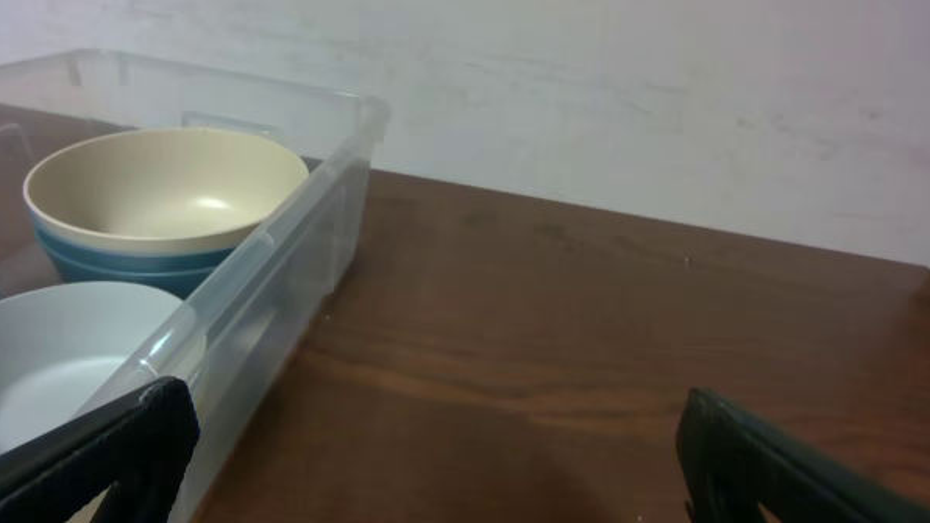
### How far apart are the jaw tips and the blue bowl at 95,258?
I'd put it at 24.5 centimeters.

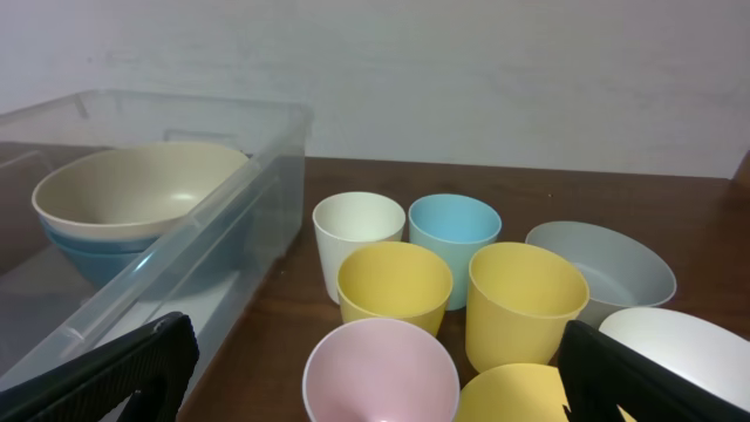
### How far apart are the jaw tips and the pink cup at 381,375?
I'd put it at 15.1 centimeters.

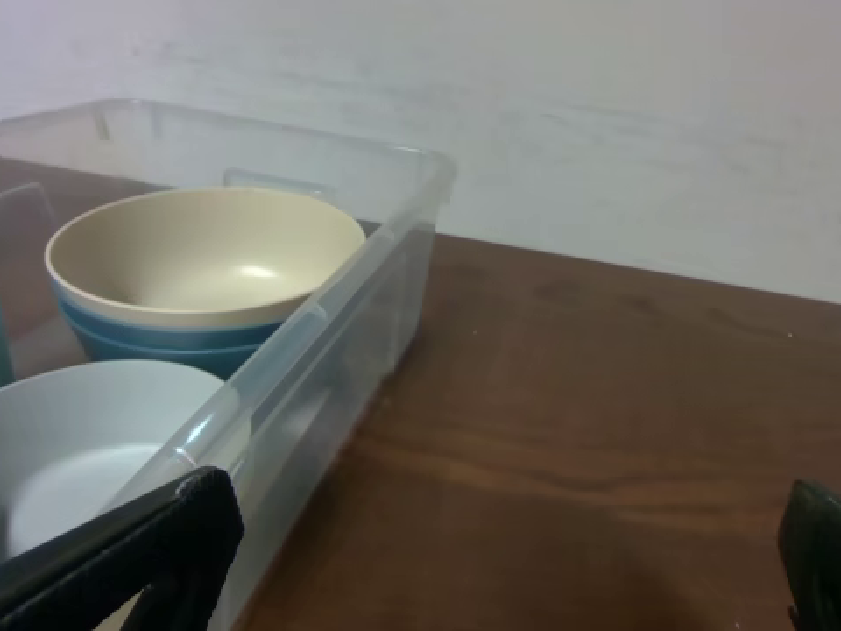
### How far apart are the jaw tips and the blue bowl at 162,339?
I'd put it at 23.5 centimeters.

